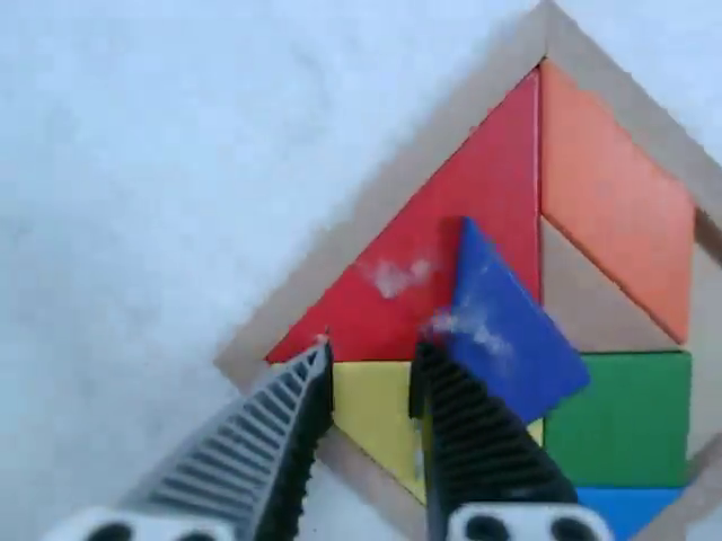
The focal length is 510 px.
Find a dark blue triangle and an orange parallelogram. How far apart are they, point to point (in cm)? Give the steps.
Dark blue triangle: at (513, 327), depth ≈ 11.6 cm
Orange parallelogram: at (615, 203), depth ≈ 11.2 cm
Offset across the image ≈ 3.5 cm
Depth offset = 11.6 - 11.2 = 0.4 cm
Total distance = sqrt(offset across the image^2 + depth offset^2) = sqrt(3.5^2 + 0.4^2) = 3.5 cm
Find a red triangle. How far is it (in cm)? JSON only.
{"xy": [451, 237], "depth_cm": 11.6}
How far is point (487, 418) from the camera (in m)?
0.101
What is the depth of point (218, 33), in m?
0.112
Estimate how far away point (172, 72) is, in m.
0.115
